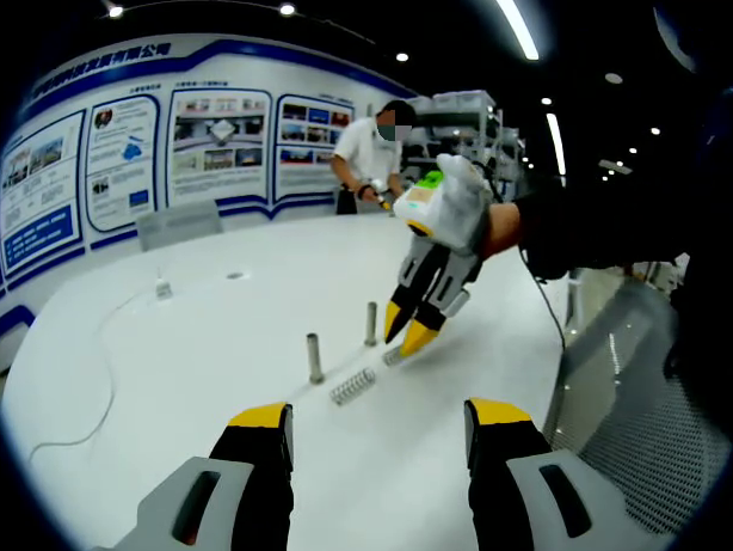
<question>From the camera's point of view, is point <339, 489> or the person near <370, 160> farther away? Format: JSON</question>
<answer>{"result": "person near <370, 160>"}</answer>
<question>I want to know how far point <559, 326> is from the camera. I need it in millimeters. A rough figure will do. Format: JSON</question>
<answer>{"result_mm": 348}</answer>
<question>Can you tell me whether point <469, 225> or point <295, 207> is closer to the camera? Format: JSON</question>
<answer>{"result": "point <469, 225>"}</answer>
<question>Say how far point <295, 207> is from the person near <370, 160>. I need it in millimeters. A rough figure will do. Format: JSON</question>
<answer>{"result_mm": 1297}</answer>
